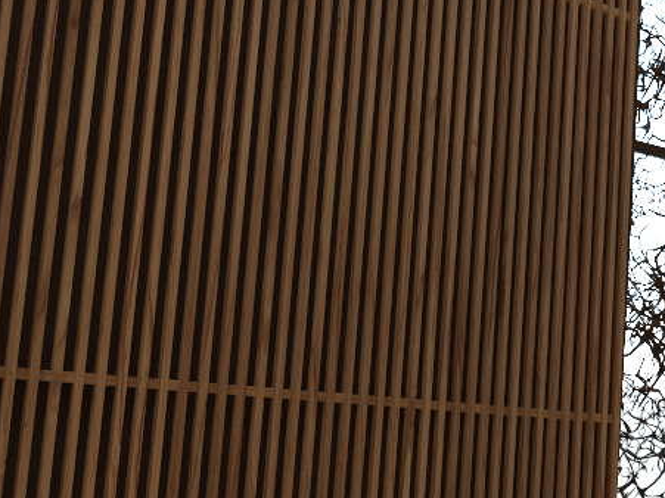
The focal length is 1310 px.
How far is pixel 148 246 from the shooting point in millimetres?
4760

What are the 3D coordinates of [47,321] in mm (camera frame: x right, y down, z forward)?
(-960, 246, 4538)

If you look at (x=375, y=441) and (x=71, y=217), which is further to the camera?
(x=375, y=441)

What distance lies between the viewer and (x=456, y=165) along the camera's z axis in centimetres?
551

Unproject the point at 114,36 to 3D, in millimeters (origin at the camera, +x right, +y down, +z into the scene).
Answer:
(-766, -753, 4679)

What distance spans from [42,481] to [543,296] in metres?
2.37

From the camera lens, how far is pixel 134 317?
4.72 meters

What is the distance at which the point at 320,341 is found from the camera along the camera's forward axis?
16.7 feet

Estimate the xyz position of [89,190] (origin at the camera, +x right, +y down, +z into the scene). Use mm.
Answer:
(-845, -205, 4649)

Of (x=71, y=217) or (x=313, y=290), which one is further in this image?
(x=313, y=290)

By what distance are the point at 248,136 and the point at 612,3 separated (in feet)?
7.01

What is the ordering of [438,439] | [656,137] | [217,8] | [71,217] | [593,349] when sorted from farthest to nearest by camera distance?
[656,137] > [593,349] > [438,439] > [217,8] > [71,217]

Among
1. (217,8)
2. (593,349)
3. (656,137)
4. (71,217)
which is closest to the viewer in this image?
(71,217)

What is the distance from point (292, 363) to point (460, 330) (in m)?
0.82

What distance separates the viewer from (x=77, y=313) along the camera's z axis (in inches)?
181

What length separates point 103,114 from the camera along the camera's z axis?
15.2ft

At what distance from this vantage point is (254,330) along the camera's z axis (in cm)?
498

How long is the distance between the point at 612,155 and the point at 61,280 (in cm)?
275

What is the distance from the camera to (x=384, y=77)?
534cm

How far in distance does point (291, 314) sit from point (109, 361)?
758 millimetres

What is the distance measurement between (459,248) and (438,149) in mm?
432

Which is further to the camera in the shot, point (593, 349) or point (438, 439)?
point (593, 349)

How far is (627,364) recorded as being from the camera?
666 centimetres
